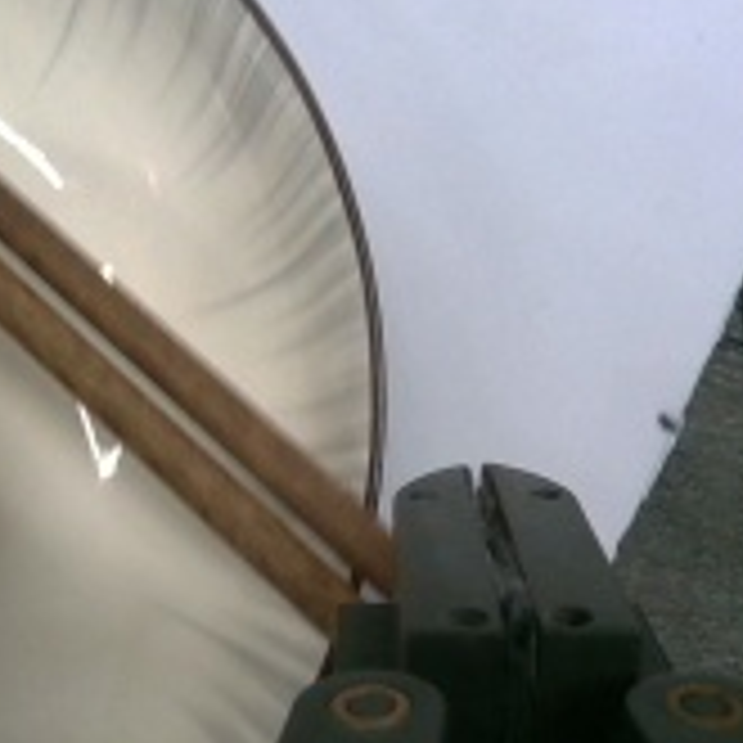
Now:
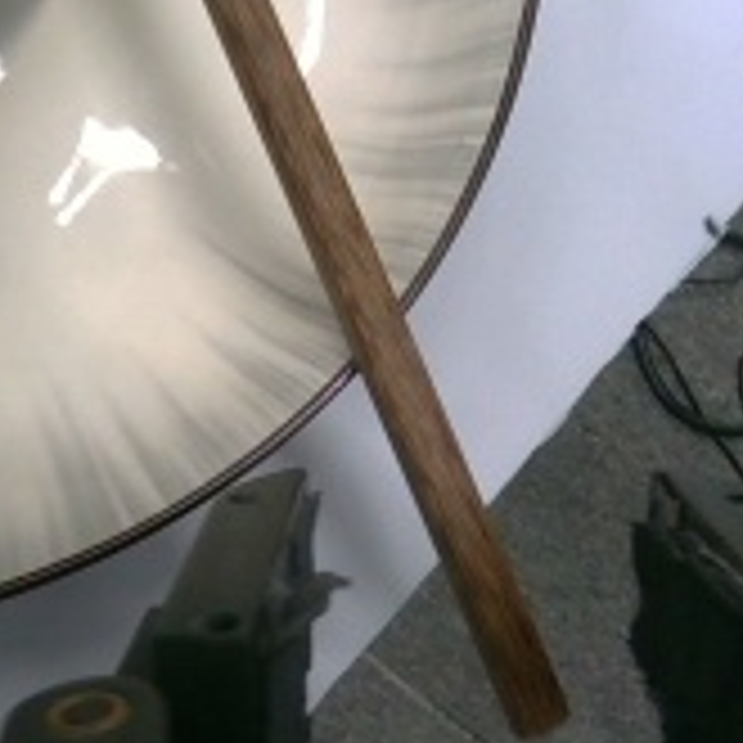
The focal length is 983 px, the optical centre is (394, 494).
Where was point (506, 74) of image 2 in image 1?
[375, 409]
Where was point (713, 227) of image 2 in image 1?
[671, 421]
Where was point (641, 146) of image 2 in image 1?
[573, 369]
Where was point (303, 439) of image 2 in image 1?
out of view
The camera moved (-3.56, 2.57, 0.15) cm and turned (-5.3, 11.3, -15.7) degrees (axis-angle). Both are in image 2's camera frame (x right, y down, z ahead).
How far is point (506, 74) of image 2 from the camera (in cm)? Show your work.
Same point in image 1: (375, 409)
Lens distortion: small
With the camera's turn undone = (375, 409) rotated by (5.3, -11.3, 15.7) degrees = (216, 285)
Parallax in x = 216 - 506 = -290 px
Pixels from centre = 216 - 394 = -178 px
Depth = (focal length · move right - pixels from centre · move ahead) / parallax = (983 · (-3.56) - (-178) · 0.15) / (-290) = (-3499.48 - (-26.7)) / (-290) = -3472.78 / (-290) = 12.0 cm
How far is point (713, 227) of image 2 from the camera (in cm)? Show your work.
Same point in image 1: (671, 421)
Lens distortion: small
With the camera's turn undone = (671, 421) rotated by (5.3, -11.3, 15.7) degrees = (495, 384)
Parallax in x = 495 - 713 = -218 px
Pixels from centre = 495 - 394 = 101 px
Depth = (focal length · move right - pixels from centre · move ahead) / parallax = (983 · (-3.56) - 101 · 0.15) / (-218) = (-3499.48 - 15.15) / (-218) = -3514.63 / (-218) = 16.1 cm
